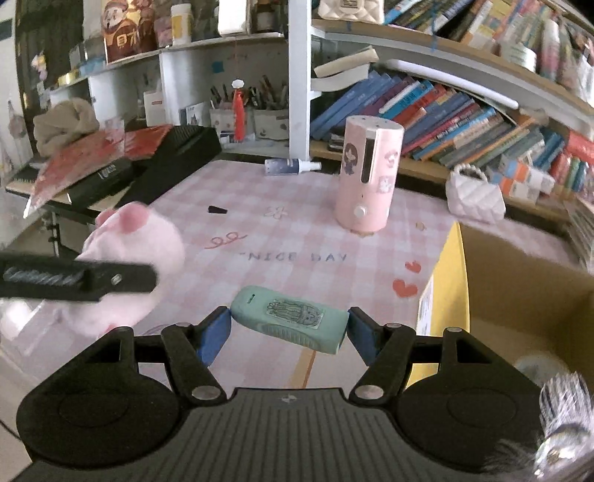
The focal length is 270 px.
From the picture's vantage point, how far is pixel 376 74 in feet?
1.625

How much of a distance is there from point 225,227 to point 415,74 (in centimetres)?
49.0

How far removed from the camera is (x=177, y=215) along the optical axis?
17.74 inches

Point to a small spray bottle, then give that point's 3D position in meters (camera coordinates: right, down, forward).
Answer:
(290, 166), at (0.008, -0.164, 0.555)

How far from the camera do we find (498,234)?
421 mm

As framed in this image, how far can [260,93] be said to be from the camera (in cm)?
71.0

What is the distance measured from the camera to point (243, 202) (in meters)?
0.481

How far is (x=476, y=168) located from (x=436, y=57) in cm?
27.6

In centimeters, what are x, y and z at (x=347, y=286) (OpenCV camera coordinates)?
(7.4, 4.8, 32.9)

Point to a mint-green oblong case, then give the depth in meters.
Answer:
(290, 319), 0.126 meters

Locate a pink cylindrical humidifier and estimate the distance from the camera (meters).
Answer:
[366,174], 0.350 meters

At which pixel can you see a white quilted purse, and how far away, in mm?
[475,195], 431 mm

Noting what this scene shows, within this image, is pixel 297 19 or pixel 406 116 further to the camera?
pixel 406 116

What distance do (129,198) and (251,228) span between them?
267mm

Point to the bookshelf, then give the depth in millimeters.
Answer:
[464,111], 459 millimeters

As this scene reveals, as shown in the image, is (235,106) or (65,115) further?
(65,115)

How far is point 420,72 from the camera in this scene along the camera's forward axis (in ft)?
1.377

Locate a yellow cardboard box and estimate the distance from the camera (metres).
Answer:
(520, 282), 0.223 metres

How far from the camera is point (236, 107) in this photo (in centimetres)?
54.8

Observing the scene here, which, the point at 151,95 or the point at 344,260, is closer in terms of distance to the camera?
the point at 344,260

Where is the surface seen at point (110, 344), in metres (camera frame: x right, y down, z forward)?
(-0.056, 0.031, 0.071)

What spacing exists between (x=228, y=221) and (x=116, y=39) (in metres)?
0.716

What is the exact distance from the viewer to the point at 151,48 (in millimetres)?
613
